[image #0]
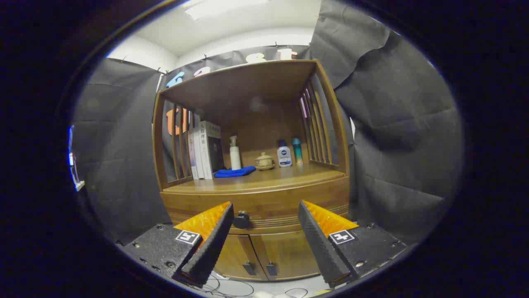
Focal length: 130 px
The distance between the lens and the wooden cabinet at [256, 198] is 10.9 inches.
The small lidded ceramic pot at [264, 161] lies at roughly 22.1 inches from the camera.
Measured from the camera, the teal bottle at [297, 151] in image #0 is 24.2 inches away.
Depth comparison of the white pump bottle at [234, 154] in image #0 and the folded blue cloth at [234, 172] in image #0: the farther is the white pump bottle.
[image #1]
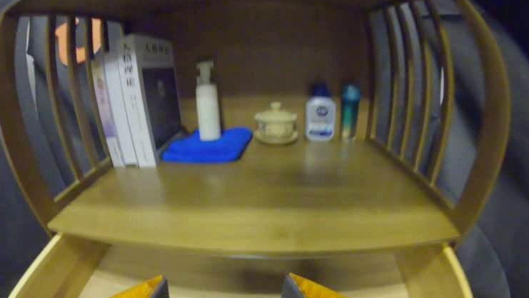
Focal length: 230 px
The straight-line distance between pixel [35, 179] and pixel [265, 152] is 14.5 inches.
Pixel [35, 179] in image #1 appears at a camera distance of 6.9 inches.
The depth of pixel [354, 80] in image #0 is 23.5 inches.
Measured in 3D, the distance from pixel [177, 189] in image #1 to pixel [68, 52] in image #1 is 12.6 inches.
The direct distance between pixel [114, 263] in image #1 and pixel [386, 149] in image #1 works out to 21.0 inches.
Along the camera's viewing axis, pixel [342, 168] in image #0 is 11.3 inches out.
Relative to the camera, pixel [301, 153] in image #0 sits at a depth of 24.3 inches.
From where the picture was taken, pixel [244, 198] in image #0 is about 11.0 inches away.
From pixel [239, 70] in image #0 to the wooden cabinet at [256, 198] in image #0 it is 15.7 inches.
